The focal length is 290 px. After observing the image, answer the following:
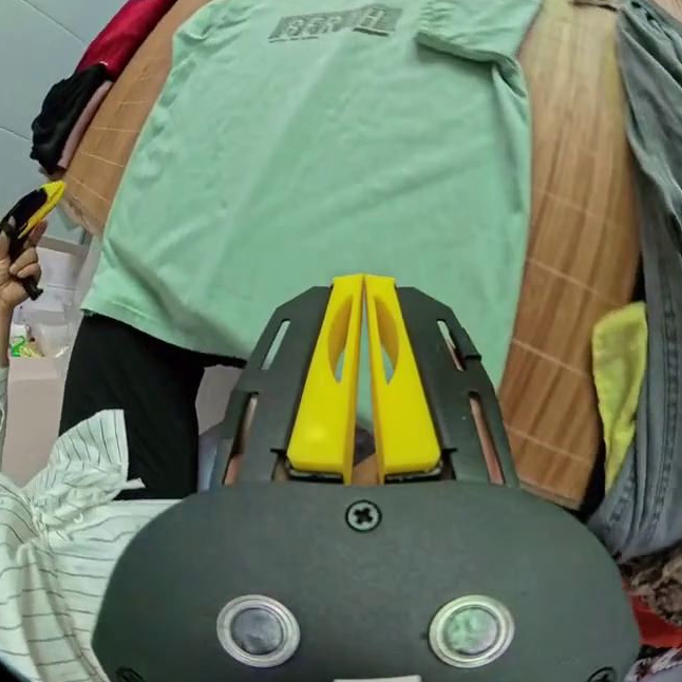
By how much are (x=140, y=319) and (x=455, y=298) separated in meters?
0.419

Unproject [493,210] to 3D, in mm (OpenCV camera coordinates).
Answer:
(149, -124, 242)

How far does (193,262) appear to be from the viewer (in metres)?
0.344

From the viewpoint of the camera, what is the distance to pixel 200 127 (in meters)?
0.355

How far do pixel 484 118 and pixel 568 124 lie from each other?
10.9 centimetres

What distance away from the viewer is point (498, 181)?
0.237 meters

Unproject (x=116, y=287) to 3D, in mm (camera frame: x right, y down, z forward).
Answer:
(-349, -66, 378)

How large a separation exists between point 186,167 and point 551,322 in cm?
51.6

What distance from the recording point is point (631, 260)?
0.200 m

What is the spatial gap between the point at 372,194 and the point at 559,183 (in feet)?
0.673

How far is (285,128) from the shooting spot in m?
0.305

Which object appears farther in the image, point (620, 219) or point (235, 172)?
point (235, 172)

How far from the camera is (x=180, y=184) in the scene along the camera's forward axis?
0.361 metres

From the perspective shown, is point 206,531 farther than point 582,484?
No

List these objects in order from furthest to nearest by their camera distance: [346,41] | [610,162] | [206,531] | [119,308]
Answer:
[119,308], [346,41], [610,162], [206,531]

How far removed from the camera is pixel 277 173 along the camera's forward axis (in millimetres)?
309

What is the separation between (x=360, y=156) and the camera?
0.279 metres

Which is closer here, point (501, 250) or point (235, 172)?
point (501, 250)

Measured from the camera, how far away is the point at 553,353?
0.774 feet

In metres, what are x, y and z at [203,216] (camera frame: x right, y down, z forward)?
(-0.186, -0.156, 0.343)

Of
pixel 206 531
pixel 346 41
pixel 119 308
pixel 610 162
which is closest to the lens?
pixel 206 531

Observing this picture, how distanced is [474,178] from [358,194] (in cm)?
12.4

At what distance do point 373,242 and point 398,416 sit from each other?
0.239 meters
